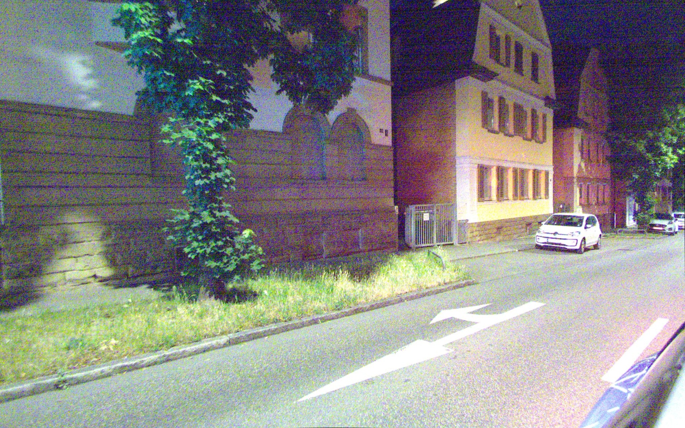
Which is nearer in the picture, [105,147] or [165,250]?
[105,147]

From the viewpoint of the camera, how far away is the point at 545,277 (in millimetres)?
8191

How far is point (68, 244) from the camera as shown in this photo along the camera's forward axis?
19.8 feet

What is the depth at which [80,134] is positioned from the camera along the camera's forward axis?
20.2ft

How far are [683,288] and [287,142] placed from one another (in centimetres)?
887

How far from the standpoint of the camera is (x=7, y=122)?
18.2 feet

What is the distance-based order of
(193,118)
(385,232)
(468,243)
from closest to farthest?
1. (193,118)
2. (385,232)
3. (468,243)

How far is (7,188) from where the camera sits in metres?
5.55

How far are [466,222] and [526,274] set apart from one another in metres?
6.30

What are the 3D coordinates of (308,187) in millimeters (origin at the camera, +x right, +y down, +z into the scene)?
(-770, -563, 9321)

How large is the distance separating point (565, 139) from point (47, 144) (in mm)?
26735

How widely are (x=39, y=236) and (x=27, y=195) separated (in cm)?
66

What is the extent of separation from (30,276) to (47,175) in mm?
1606

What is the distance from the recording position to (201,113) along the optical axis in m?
4.76

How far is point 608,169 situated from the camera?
2785 centimetres

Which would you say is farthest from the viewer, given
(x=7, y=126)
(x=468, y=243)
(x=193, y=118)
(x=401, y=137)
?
(x=401, y=137)

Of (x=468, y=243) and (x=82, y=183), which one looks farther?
(x=468, y=243)

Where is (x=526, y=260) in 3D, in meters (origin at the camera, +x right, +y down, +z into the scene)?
(5.66, 1.47, 10.64)

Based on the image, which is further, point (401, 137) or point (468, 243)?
point (401, 137)

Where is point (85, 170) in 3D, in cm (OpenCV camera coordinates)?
(-443, -66, 622)

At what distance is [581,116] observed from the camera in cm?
2255

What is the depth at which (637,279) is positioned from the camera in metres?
7.84

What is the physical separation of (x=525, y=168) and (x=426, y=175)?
562 centimetres
